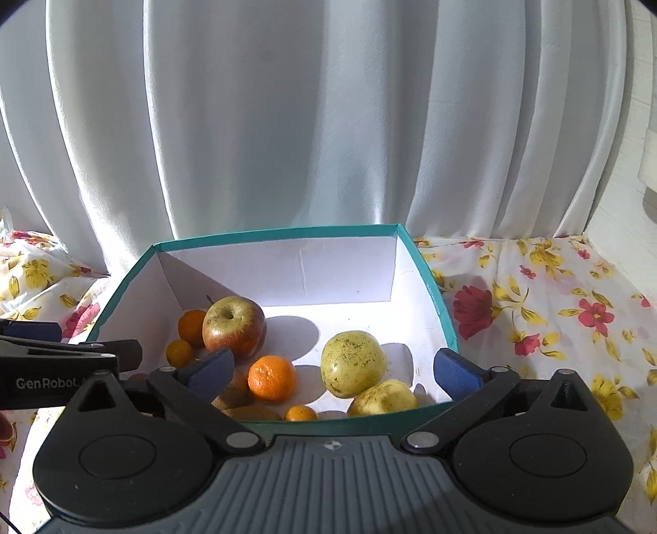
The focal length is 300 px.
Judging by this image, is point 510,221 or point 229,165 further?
point 510,221

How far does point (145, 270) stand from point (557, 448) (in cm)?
36.1

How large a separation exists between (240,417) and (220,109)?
0.325 m

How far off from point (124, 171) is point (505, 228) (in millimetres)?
586

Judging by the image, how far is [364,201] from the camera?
16.07 inches

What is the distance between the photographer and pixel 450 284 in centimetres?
38.1

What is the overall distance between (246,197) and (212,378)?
32.8 centimetres

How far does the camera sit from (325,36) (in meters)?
0.267

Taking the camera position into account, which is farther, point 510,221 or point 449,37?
point 510,221

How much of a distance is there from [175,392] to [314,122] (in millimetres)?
346

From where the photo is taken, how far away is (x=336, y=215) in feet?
1.393

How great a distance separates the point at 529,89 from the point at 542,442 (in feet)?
1.410

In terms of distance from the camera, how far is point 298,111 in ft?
1.072

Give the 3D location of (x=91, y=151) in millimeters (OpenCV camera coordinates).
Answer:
(-326, -169, 290)

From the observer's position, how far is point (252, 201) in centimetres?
39.6

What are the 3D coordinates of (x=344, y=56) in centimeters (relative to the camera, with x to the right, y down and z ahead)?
(1.3, -24.9, 28.1)

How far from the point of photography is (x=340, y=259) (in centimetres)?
32.8

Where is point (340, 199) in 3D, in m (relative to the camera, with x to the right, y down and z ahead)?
(0.011, -0.106, 0.408)

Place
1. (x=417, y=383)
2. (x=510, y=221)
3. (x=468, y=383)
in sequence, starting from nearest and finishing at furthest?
(x=468, y=383), (x=417, y=383), (x=510, y=221)

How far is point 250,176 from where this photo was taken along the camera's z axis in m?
0.370

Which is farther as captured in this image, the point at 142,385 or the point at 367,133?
the point at 367,133

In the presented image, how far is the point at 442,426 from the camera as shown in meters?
0.060

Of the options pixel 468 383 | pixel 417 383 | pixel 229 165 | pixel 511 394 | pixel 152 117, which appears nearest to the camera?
pixel 511 394
